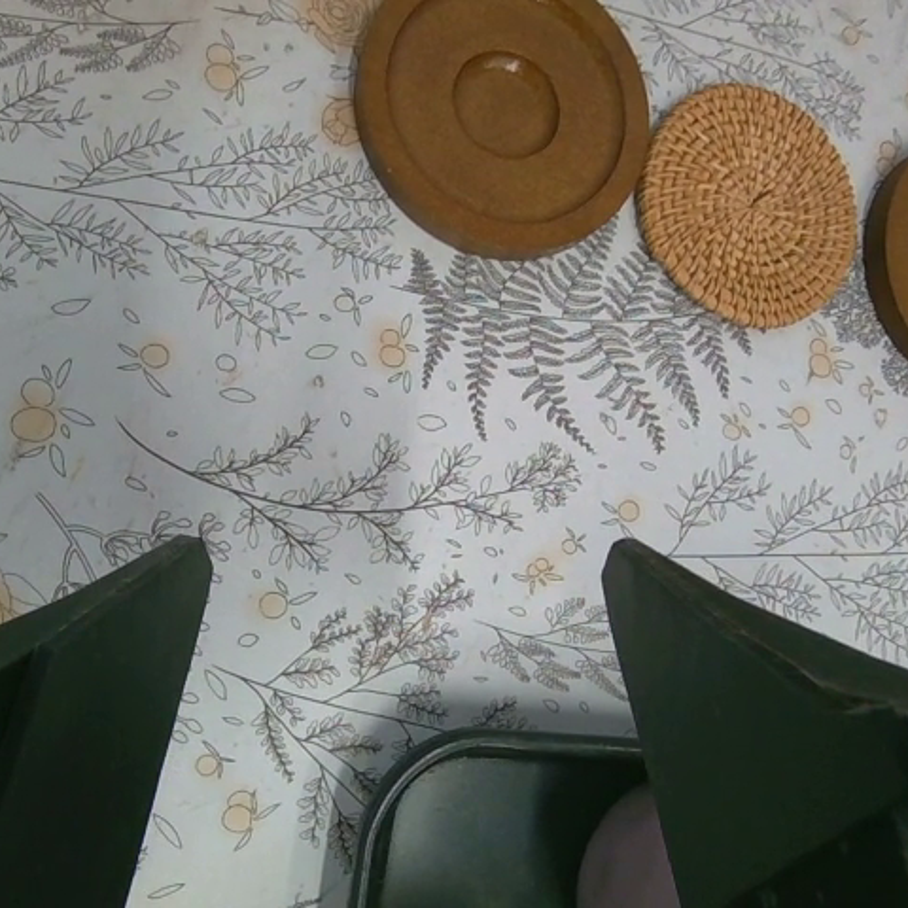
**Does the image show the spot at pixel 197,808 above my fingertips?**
No.

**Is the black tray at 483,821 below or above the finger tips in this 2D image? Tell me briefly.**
The black tray at 483,821 appears below the finger tips in the 2D image.

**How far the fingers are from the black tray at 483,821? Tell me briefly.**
From the fingertips, the distance to the black tray at 483,821 comes to 15.2 centimeters.

